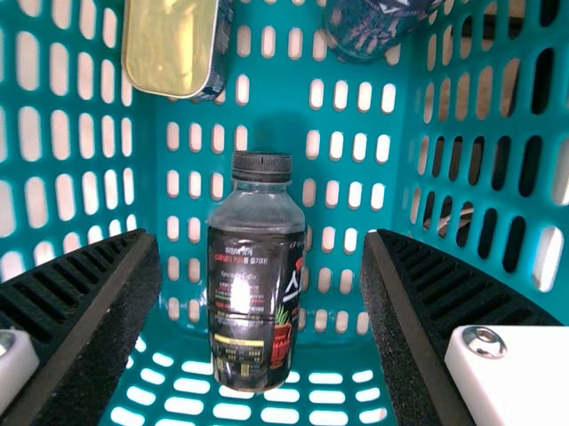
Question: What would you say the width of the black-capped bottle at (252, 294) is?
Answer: about 2.4 inches

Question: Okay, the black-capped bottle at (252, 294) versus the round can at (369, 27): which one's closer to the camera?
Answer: the round can

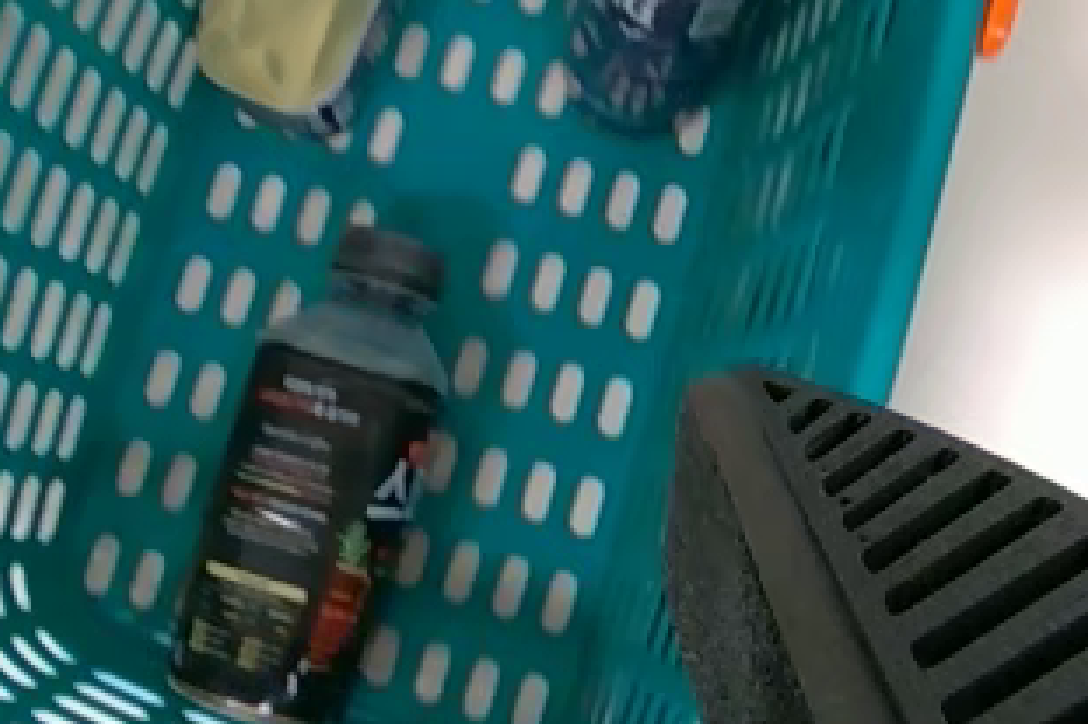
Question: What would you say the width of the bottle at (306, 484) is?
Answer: about 2.4 inches

